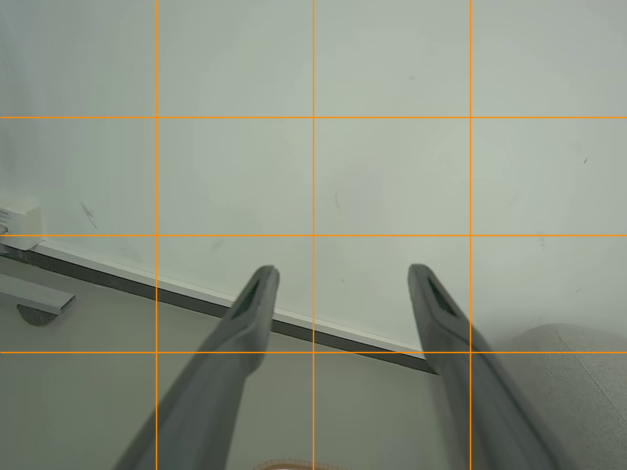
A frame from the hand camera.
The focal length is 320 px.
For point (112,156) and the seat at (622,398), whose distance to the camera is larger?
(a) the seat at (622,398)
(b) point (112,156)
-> b
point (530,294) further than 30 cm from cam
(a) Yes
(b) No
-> a
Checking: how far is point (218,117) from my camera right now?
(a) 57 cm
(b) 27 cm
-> a
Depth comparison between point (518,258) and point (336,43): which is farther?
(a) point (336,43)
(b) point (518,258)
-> b
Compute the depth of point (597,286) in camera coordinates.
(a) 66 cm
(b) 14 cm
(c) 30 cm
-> a
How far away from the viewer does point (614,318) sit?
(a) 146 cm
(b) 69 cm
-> b
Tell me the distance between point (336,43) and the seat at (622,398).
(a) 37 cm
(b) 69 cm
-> b
